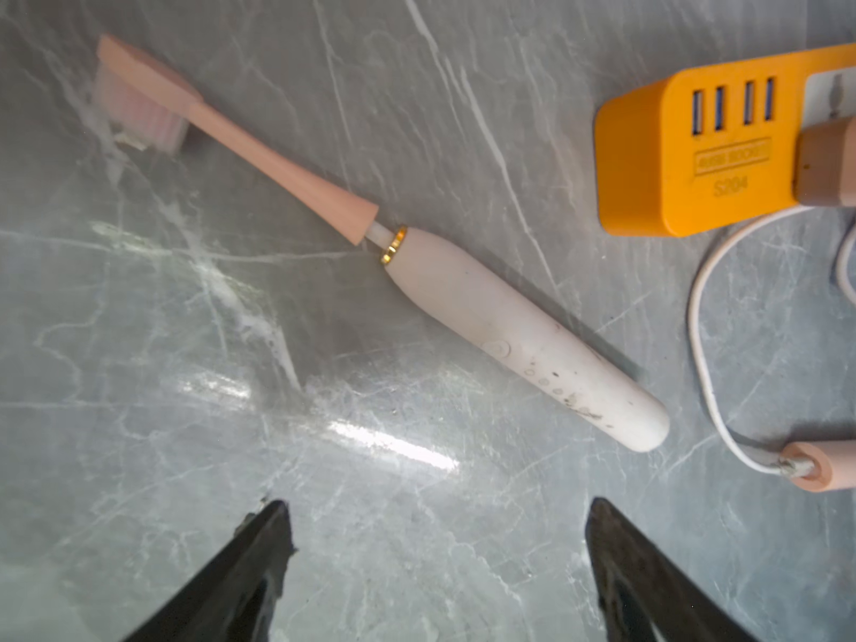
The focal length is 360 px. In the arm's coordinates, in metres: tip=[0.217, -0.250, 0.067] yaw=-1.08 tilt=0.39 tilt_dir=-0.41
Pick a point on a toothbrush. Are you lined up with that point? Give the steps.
Toothbrush: pixel (143, 94)
Going straight down, the gripper lands at: (400, 421)
Error right in the image ≈ -0.065 m
Error up in the image ≈ 0.102 m
Image right, in the arm's axes = (cos(yaw), sin(yaw)) = (cos(-1.08), sin(-1.08)) = (0.471, -0.882)
Image up, in the arm's axes = (-sin(yaw), cos(yaw)) = (0.882, 0.471)
Move = error right × image right + error up × image up = -0.065 × (0.471, -0.882) + 0.102 × (0.882, 0.471) = (0.059, 0.105) m
New position = tip + move = (0.217, -0.250) + (0.059, 0.105) = (0.276, -0.145) m
Length of the move = √(0.059² + 0.105²) = 0.120 m
Lined up (within 0.02 m)? 0.120 ≥ 0.02, so no
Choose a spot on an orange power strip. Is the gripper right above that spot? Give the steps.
Orange power strip: pixel (696, 141)
Going straight down, the gripper lands at: (400, 421)
Error right in the image ≈ 0.095 m
Error up in the image ≈ 0.095 m
Image right, in the arm's axes = (cos(yaw), sin(yaw)) = (cos(-1.08), sin(-1.08)) = (0.471, -0.882)
Image up, in the arm's axes = (-sin(yaw), cos(yaw)) = (0.882, 0.471)
Move = error right × image right + error up × image up = 0.095 × (0.471, -0.882) + 0.095 × (0.882, 0.471) = (0.129, -0.039) m
New position = tip + move = (0.217, -0.250) + (0.129, -0.039) = (0.346, -0.289) m
Length of the move = √(0.129² + (-0.039)²) = 0.135 m
Lined up (within 0.02 m)? 0.135 ≥ 0.02, so no
